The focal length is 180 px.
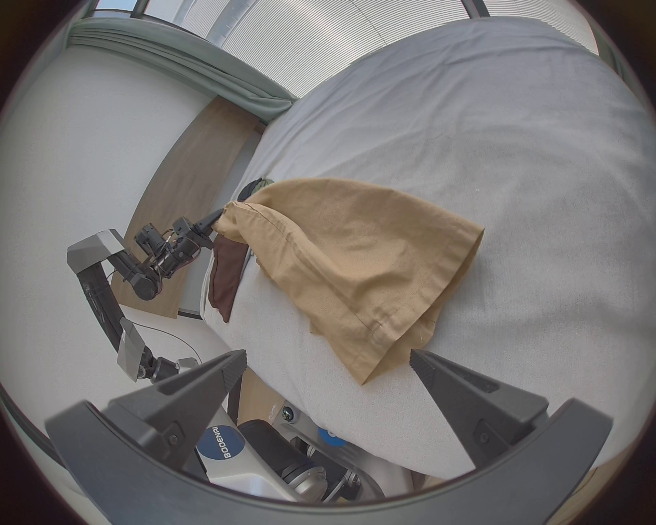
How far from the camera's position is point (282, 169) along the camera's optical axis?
57.3 centimetres

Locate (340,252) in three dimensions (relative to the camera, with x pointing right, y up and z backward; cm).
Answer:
(1.6, 1.2, -20.9)

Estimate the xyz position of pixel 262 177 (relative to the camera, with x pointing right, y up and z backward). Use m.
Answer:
(-0.266, 0.348, -0.659)

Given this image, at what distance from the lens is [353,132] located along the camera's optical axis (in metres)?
0.365

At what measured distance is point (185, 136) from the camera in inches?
29.56

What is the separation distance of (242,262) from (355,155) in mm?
431

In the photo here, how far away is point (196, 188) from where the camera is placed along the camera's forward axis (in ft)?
2.745

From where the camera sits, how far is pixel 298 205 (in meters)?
0.278

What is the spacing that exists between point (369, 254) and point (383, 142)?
0.253 meters

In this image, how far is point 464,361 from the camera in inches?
5.15

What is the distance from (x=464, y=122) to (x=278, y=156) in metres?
0.642

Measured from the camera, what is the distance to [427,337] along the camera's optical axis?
143 millimetres

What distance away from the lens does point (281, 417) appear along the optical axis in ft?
1.372

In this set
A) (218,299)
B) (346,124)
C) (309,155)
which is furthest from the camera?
(218,299)

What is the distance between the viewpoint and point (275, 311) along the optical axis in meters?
0.353

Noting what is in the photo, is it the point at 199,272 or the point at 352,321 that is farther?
the point at 199,272

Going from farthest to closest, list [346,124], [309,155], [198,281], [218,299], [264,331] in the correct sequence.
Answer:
[198,281] → [218,299] → [309,155] → [346,124] → [264,331]

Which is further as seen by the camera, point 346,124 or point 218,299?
point 218,299

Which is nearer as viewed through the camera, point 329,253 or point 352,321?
point 352,321

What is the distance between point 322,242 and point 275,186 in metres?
0.154

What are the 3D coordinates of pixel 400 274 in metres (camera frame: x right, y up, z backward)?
(0.069, -0.012, -0.160)

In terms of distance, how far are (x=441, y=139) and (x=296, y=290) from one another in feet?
1.037

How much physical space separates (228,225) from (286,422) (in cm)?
54.5
